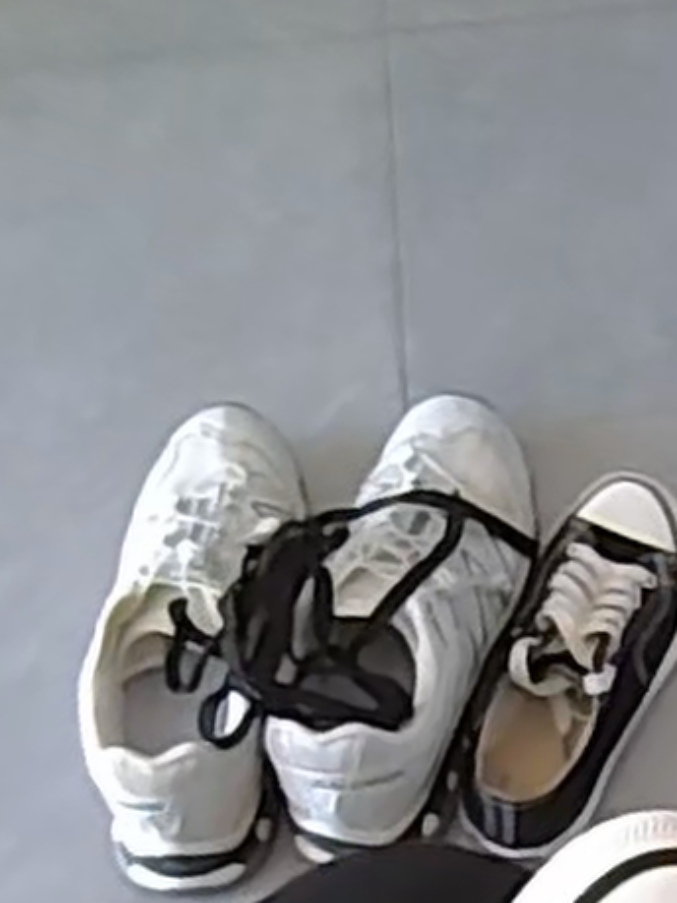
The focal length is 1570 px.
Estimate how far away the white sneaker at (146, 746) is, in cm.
85.8
